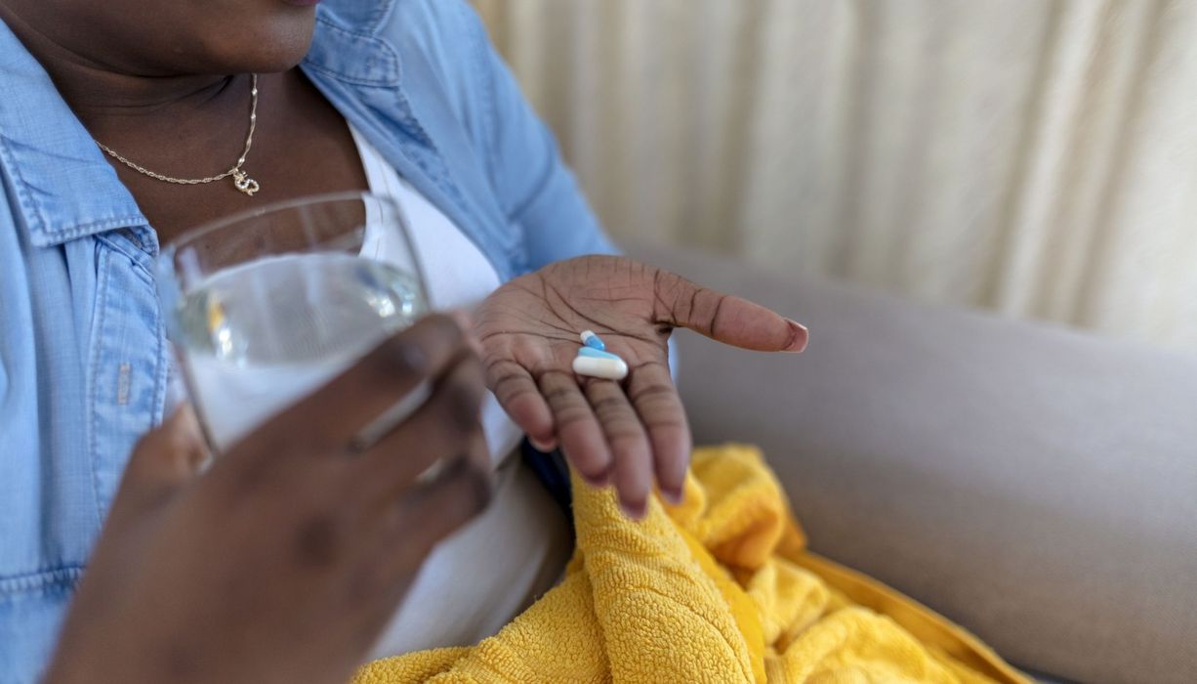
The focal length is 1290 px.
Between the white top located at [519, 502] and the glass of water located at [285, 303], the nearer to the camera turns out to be the glass of water.
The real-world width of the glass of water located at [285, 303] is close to 2.6 inches.
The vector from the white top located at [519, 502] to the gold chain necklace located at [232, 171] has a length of 9.1 inches.
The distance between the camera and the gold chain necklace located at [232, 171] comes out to 26.3 inches.
